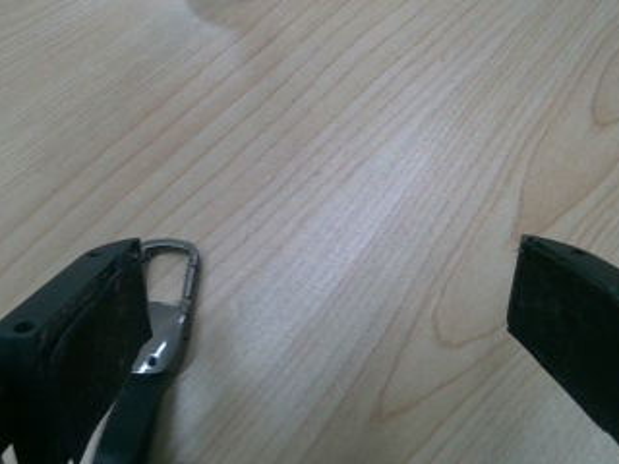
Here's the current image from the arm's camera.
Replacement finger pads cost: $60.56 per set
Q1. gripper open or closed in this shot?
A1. It's open

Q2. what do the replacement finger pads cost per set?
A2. The replacement finger pads cost $60.56 per set.

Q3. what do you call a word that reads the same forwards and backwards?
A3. A word that reads the same both ways is called a palindrome.

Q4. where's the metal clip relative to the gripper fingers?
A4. The metal clip is next to the left gripper finger.

Q5. please estimate depth for the surface at (180, 410)
I need it in inches. Number only.
A5. 4.7

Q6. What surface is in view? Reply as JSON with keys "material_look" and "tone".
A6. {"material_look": "wood grain", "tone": "light"}

Q7. Taking 6 inches as the threshold, is the surface at (577, 347) beyond it from the camera? (Y/N)
A7. N

